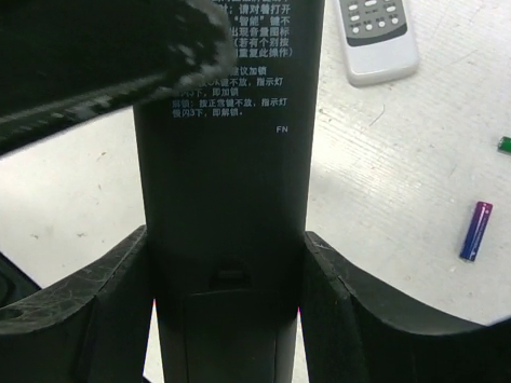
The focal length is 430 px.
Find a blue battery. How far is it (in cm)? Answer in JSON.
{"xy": [482, 210], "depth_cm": 29.6}
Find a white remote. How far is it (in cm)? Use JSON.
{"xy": [381, 54], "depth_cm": 32.1}
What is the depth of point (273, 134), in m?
0.105
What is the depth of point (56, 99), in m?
0.074
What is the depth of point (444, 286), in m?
0.306
